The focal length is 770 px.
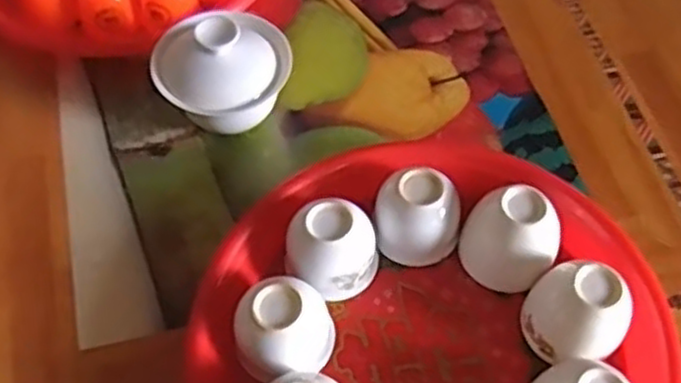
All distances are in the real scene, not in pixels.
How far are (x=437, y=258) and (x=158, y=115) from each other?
211 millimetres

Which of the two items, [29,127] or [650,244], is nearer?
[650,244]

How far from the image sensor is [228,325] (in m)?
0.413

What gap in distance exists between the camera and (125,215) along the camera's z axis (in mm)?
476

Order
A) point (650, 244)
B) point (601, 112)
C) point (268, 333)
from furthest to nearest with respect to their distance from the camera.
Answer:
point (601, 112)
point (650, 244)
point (268, 333)

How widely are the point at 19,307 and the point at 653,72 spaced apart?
44.5 cm

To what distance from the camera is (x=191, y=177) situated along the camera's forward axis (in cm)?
49.2

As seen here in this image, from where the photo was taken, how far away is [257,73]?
0.468 m

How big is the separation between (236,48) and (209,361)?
0.607 feet

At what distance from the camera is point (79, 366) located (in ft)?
1.392

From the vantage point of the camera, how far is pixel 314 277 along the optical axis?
421 mm

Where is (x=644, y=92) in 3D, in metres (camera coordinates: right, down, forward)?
(0.214, -0.070, 0.530)

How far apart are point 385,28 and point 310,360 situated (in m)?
0.272

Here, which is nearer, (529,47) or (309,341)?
(309,341)

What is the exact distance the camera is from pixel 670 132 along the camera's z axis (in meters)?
0.513

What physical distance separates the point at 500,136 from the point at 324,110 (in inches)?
4.74

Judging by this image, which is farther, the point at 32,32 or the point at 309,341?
the point at 32,32

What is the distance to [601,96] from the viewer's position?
526 millimetres

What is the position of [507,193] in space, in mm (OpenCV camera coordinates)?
(93, 1, 422)

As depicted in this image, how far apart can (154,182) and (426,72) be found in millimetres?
201

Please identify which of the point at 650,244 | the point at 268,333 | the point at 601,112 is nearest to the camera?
the point at 268,333

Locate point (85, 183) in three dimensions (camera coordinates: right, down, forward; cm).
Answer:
(-15.9, -0.5, 49.0)

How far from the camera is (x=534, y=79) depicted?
53.4cm
